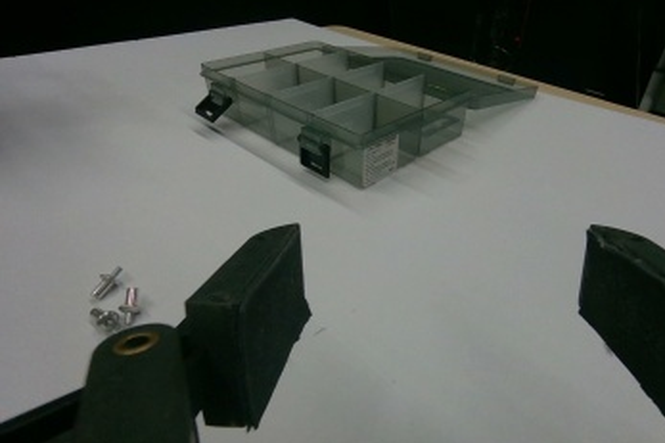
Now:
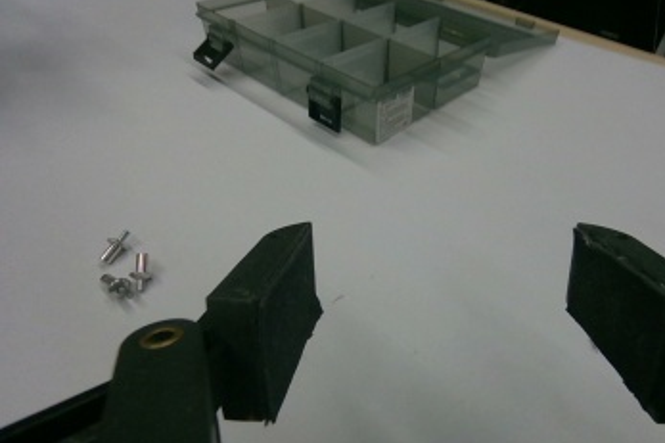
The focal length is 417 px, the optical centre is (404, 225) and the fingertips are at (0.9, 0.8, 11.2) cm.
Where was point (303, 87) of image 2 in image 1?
[295, 136]
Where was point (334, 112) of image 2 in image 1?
[323, 158]
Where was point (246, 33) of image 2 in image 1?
[245, 89]
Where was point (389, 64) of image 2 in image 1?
[377, 115]
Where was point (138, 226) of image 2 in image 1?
[131, 264]
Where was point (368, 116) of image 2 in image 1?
[356, 162]
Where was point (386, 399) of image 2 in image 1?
[363, 427]
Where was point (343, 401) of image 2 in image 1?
[319, 429]
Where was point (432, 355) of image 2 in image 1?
[412, 385]
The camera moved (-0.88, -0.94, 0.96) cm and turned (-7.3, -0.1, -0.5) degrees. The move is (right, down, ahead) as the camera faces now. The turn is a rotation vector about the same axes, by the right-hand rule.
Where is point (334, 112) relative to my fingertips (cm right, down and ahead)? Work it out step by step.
Same point in image 1: (323, 158)
Lens distortion: small, but the point shifts too little to triangulate reliably
Depth ≈ 26.2 cm
Right of the camera = (x − centre x) × depth / focal length = (334 − 404) × 26.2 / 417 = -4.4 cm
Down from the camera = (y − centre y) × depth / focal length = (112 − 225) × 26.2 / 417 = -7.1 cm
From the fingertips = (right, down, depth) − fingertips = (-4.4, -7.1, 26.2) − (0.9, 0.8, 11.2) = (-5.3, -7.9, 15.0) cm
Would the fingertips close on that exact spot? no
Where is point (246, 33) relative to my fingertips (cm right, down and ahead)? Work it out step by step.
Same point in image 1: (245, 89)
Lens distortion: small
With the camera's turn undone = (245, 89) rotated by (7.3, 0.1, 0.5) degrees = (239, 26)
Parallax in x = 239 − 246 = -7 px, too small to triangulate
Depth ≈ 29.4 cm
Right of the camera ≈ -11.3 cm
Down from the camera ≈ -13.6 cm
From the fingertips = (right, down, depth) − fingertips = (-11.3, -13.6, 29.4) − (0.9, 0.8, 11.2) = (-12.2, -14.4, 18.2) cm
Would the fingertips close on that exact spot? no
